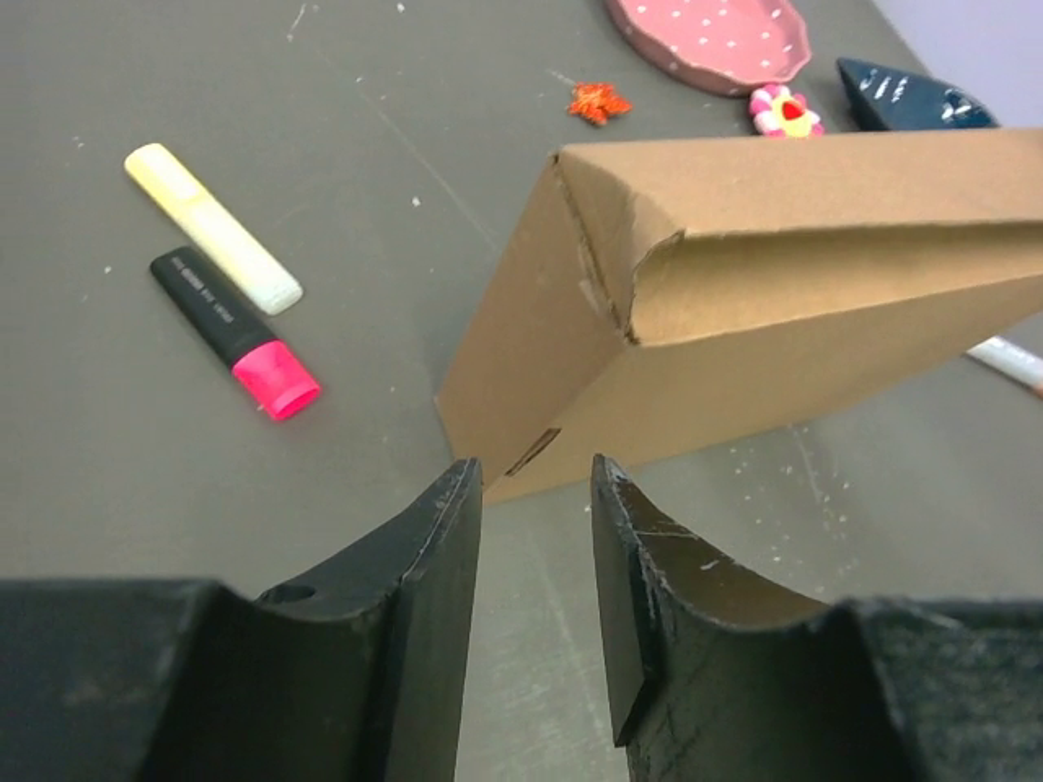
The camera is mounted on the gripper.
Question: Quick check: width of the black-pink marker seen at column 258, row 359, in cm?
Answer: 2.5 cm

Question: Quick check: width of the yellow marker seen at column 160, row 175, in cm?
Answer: 2.3 cm

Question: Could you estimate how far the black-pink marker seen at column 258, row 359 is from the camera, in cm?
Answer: 29.8 cm

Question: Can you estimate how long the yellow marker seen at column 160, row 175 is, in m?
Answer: 0.116 m

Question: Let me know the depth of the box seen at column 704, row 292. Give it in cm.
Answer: 19.1 cm

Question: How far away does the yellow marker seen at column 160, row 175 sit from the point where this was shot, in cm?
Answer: 32.7 cm

